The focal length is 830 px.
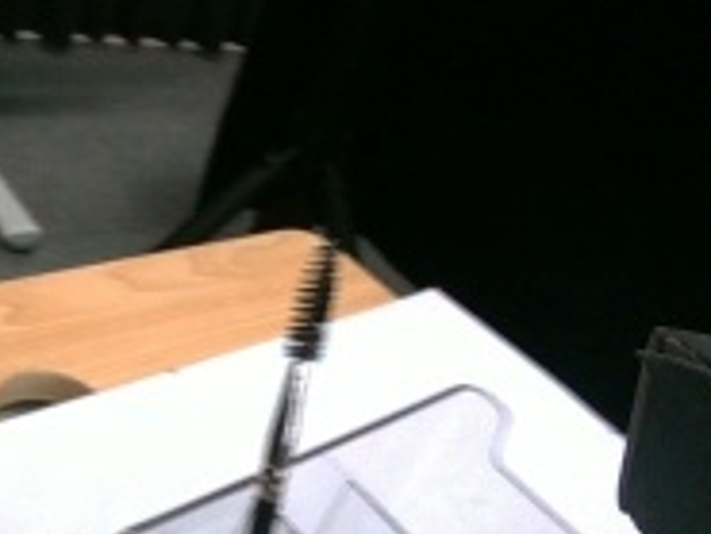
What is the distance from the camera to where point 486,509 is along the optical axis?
0.776 ft

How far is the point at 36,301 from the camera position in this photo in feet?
1.247

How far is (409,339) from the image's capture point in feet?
1.460

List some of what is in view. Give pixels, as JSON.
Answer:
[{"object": "wand", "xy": [278, 459]}]

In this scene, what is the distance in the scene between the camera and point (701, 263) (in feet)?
3.317

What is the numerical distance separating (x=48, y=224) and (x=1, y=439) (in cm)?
128.8

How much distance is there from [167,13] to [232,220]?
1115mm

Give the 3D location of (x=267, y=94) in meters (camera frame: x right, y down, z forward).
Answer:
(-0.148, -0.278, 1.371)

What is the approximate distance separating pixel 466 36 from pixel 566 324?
1.353 feet

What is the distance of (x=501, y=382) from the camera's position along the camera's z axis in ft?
1.455

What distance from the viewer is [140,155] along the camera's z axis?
184.2cm

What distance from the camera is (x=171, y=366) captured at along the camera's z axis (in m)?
0.378

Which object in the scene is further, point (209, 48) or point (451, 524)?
point (209, 48)

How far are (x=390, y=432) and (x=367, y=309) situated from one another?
0.888 feet

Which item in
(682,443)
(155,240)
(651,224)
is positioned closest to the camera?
(682,443)

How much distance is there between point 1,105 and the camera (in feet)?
5.865

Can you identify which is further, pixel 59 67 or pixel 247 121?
pixel 59 67

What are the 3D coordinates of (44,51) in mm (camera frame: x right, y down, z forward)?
(-803, -558, 2096)
